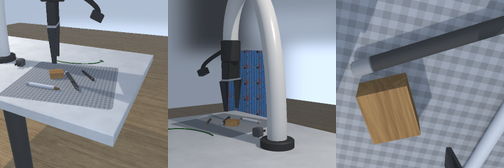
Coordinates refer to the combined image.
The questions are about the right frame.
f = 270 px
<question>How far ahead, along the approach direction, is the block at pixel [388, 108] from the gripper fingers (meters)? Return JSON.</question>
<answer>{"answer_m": 0.037}</answer>
